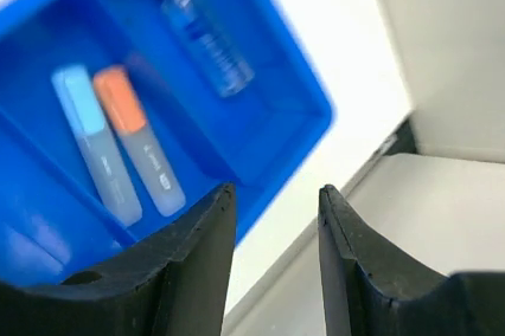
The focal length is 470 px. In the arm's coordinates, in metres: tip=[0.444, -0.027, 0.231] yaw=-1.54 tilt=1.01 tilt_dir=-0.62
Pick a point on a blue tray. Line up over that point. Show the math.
Blue tray: at (2, 204)
Where the gripper would land: (56, 131)
Error right in the picture ≈ -0.034 m
Error up in the picture ≈ -0.043 m
Picture right, in the arm's axes = (cos(yaw), sin(yaw)) = (cos(-1.54), sin(-1.54)) = (0.031, -1.000)
Picture up, in the arm's axes = (-sin(yaw), cos(yaw)) = (1.000, 0.031)
Move = error right × picture right + error up × picture up = -0.034 × (0.031, -1.000) + (-0.043) × (1.000, 0.031) = (-0.044, 0.033) m
New position = tip + move = (0.444, -0.027) + (-0.044, 0.033) = (0.400, 0.006) m
Distance to move = √((-0.044)² + 0.033²) = 0.055 m
Lined up to begin with (within 0.02 m)? 0.055 ≥ 0.02, so no
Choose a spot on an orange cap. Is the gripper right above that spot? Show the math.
Orange cap: at (113, 88)
Where the gripper would land: (56, 131)
Error right in the picture ≈ 0.032 m
Error up in the picture ≈ 0.029 m
Picture right, in the arm's axes = (cos(yaw), sin(yaw)) = (cos(-1.54), sin(-1.54)) = (0.031, -1.000)
Picture up, in the arm's axes = (-sin(yaw), cos(yaw)) = (1.000, 0.031)
Move = error right × picture right + error up × picture up = 0.032 × (0.031, -1.000) + 0.029 × (1.000, 0.031) = (0.030, -0.031) m
New position = tip + move = (0.444, -0.027) + (0.030, -0.031) = (0.474, -0.058) m
Distance to move = √(0.030² + (-0.031)²) = 0.043 m
Lined up (within 0.02 m)? 0.043 ≥ 0.02, so no
